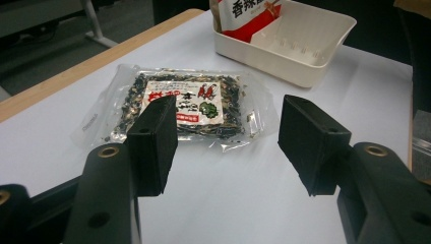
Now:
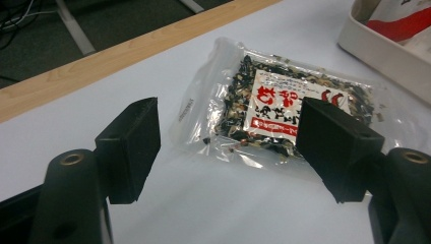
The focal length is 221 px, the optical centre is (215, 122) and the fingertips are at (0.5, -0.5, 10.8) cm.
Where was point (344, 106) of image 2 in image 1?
[216, 92]
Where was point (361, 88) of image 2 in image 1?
[231, 78]
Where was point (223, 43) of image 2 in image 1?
[121, 68]
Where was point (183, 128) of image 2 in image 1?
[88, 135]
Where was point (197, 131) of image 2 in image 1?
[100, 134]
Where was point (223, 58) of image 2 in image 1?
[120, 79]
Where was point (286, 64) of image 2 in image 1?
[172, 73]
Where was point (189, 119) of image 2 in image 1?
[94, 128]
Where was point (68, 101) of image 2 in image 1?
out of view
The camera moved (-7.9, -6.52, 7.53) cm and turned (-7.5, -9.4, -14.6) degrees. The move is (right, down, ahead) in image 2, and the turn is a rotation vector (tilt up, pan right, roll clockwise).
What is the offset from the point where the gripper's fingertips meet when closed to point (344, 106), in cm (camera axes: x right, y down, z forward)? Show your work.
Match in image 1: (216, 92)
Lens distortion: small
Without the rotation = (216, 92) rotated by (7.5, 9.4, 14.6) degrees = (265, 67)
Shift in x = 265 − 344 = -79 px
Pixels from centre = 265 − 215 = 50 px
Depth = (focal length × move right − pixels from centre × move ahead) / shift = (221 × (-7.9) − 50 × 7.53) / (-79) = (-1745.9 − 376.5) / (-79) = -2122.4 / (-79) = 26.9 cm
Right of the camera = (x − centre x) × depth / focal length = (344 − 215) × 26.9 / 221 = 15.7 cm
Down from the camera = (y − centre y) × depth / focal length = (106 − 122) × 26.9 / 221 = -1.9 cm
Offset = (right, down, depth) − fingertips = (15.7, -1.9, 26.9) − (0.5, -0.5, 10.8) = (15.2, -1.4, 16.1) cm
Would the fingertips close on that exact spot? no
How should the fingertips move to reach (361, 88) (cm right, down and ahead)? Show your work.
Match in image 1: (231, 78)
Lens distortion: small
Without the rotation = (231, 78) rotated by (7.5, 9.4, 14.6) degrees = (284, 56)
Shift in x = 284 − 361 = -77 px
Pixels from centre = 284 − 215 = 69 px
Depth = (focal length × move right − pixels from centre × move ahead) / shift = (221 × (-7.9) − 69 × 7.53) / (-77) = (-1745.9 − 519.57) / (-77) = -2265.47 / (-77) = 29.4 cm
Right of the camera = (x − centre x) × depth / focal length = (361 − 215) × 29.4 / 221 = 19.4 cm
Down from the camera = (y − centre y) × depth / focal length = (88 − 122) × 29.4 / 221 = -4.5 cm
Offset = (right, down, depth) − fingertips = (19.4, -4.5, 29.4) − (0.5, -0.5, 10.8) = (18.9, -4.0, 18.6) cm
Would the fingertips close on that exact spot? no
